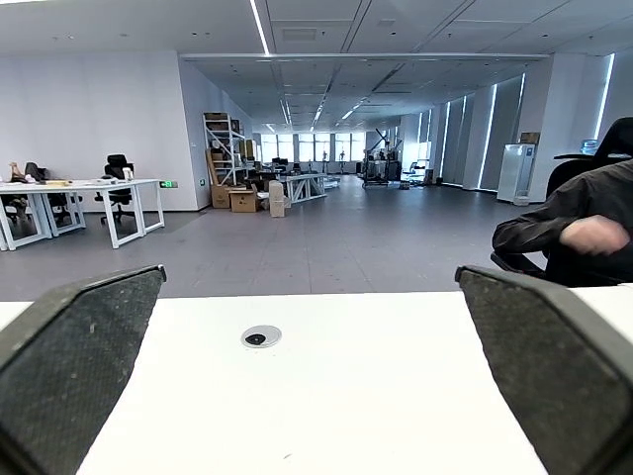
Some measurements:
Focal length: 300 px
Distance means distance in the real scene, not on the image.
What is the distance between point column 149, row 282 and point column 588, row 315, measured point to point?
Around 112 millimetres, point to point.

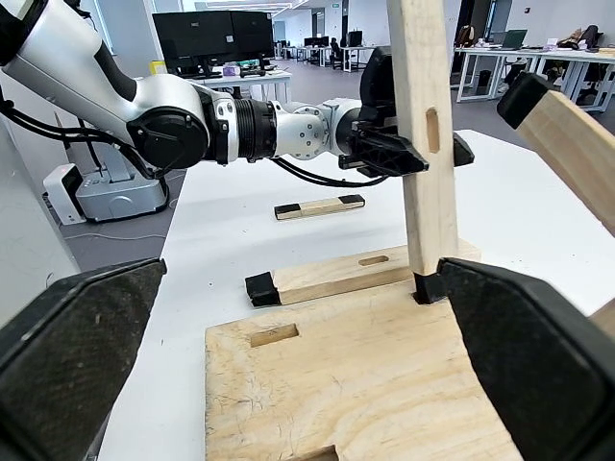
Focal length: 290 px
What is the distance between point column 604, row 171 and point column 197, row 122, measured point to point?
Around 293 millimetres, point to point.

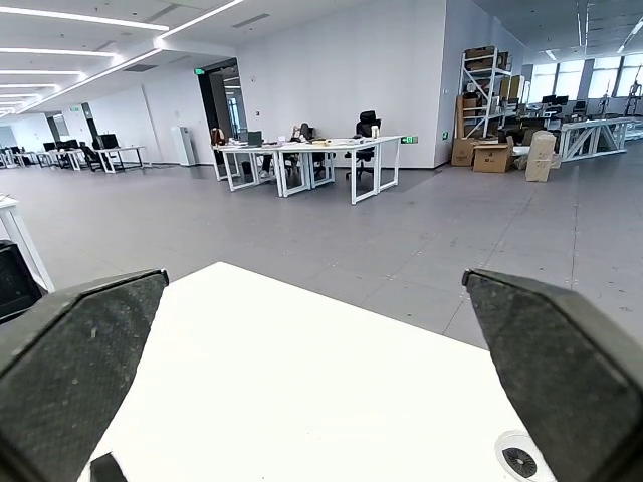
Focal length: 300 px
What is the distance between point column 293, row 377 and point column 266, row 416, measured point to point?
Around 62 millimetres, point to point.

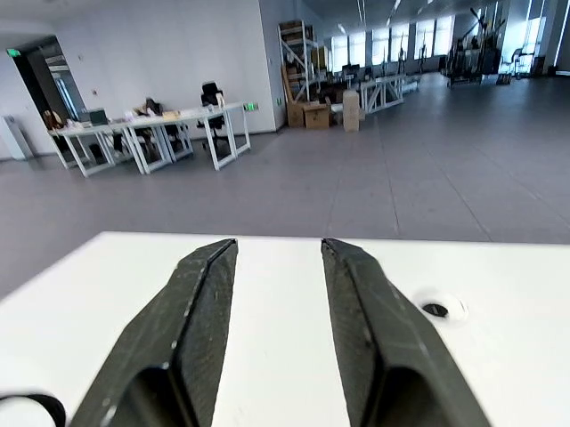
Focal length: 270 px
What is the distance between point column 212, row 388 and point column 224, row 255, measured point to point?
Around 34 millimetres, point to point.

